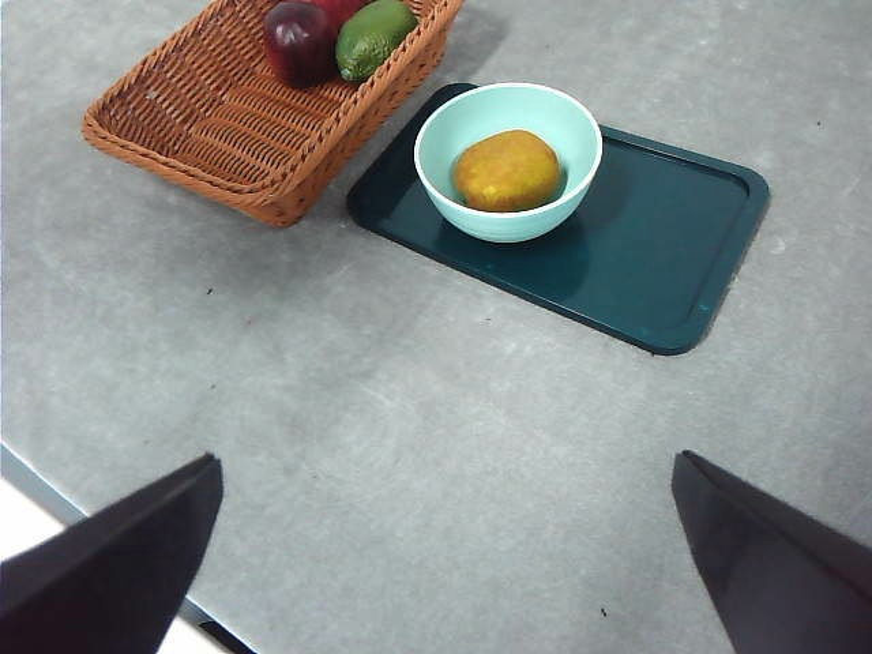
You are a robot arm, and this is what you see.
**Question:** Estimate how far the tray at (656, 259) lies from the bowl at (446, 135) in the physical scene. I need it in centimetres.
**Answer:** 16.6 cm

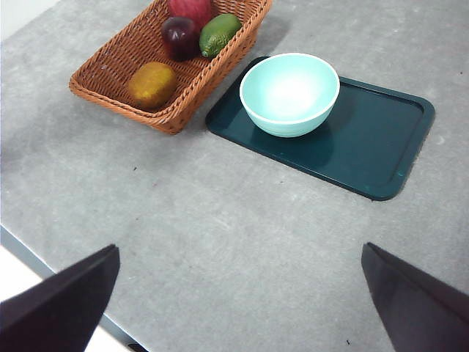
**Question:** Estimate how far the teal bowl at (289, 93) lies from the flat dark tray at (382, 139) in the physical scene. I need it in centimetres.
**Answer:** 13.4 cm

